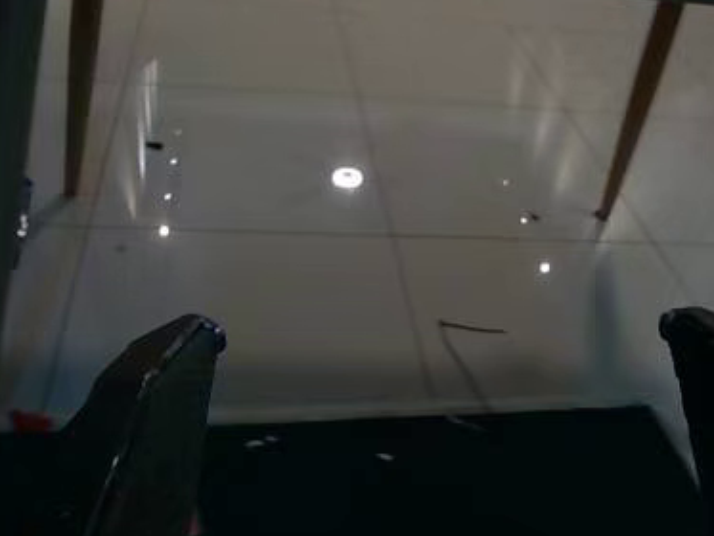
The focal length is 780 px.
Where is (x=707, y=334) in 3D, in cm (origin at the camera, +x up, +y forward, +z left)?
(-0.8, 9.6, -4.3)

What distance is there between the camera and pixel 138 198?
139.6 cm

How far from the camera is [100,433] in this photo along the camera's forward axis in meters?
0.08

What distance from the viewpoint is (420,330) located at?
4.095 ft

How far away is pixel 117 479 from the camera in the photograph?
7.7 centimetres

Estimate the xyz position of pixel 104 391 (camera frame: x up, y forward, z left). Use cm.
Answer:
(-1.4, 9.2, 2.9)

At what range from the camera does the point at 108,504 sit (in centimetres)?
7.4

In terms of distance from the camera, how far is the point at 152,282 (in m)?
1.25

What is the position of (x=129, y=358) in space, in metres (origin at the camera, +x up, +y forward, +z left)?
(-0.012, 0.104, 0.029)

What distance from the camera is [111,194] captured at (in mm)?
1395

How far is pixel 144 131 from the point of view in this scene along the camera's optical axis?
1.56 m

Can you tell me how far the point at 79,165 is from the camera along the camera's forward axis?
4.414 ft
